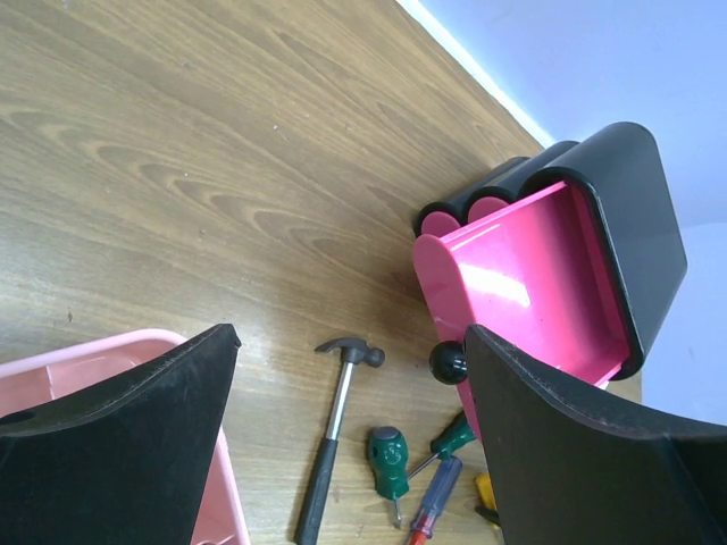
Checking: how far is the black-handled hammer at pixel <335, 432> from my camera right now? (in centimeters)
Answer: ~36.3 cm
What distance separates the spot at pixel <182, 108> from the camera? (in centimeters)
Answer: ~32.1 cm
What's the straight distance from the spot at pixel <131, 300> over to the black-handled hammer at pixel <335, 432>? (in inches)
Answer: ~7.3 in
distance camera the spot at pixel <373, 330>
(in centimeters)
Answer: ~41.7 cm
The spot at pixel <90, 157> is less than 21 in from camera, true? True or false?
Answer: True
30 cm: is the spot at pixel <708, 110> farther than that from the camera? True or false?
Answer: True
